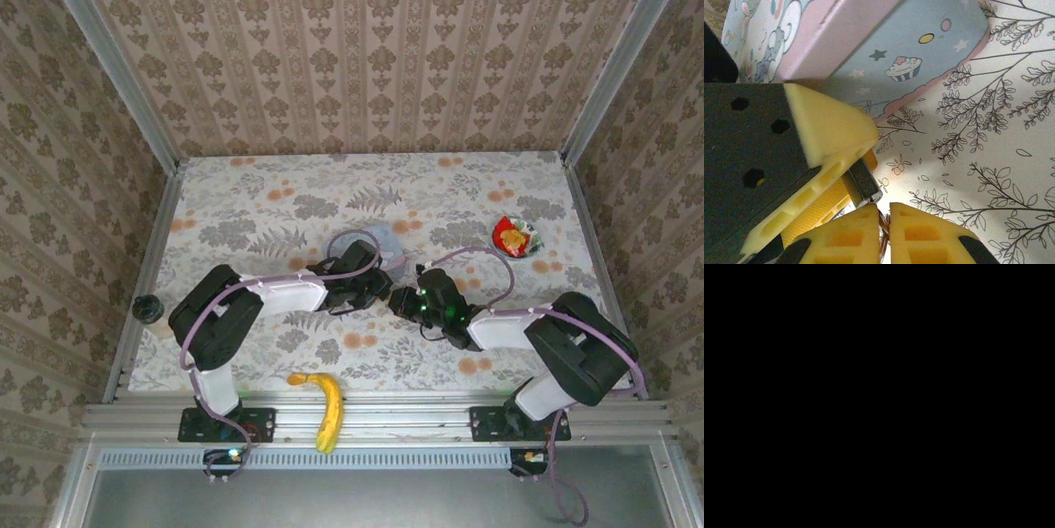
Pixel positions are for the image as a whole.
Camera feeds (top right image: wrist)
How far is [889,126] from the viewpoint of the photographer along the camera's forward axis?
0.143 meters

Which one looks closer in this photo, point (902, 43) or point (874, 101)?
point (902, 43)

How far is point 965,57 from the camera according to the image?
10.5 centimetres

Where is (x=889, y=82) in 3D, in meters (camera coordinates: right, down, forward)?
(0.004, -0.024, 0.104)

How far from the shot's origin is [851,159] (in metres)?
0.083

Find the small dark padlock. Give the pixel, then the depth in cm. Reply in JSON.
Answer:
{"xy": [864, 189], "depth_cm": 8.6}

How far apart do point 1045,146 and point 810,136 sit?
89 mm

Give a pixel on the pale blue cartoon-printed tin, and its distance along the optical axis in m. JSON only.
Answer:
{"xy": [923, 55], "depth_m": 0.093}

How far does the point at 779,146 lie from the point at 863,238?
38mm

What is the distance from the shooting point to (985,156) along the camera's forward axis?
0.099 m

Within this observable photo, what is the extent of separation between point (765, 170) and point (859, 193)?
0.037 m

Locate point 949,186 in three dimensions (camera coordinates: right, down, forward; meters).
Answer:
(0.035, 0.028, 0.110)

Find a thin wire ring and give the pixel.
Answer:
[883, 231]

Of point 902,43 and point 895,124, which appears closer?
point 902,43

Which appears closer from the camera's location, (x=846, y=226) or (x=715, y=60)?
(x=846, y=226)

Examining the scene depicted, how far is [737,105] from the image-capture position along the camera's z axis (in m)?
0.075

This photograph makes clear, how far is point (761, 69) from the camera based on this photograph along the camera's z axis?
0.101m

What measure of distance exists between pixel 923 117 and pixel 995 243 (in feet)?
0.230

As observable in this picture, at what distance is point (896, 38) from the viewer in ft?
0.255

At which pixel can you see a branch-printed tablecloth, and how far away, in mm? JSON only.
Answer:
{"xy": [989, 165], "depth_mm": 98}

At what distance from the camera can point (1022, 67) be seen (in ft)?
0.299
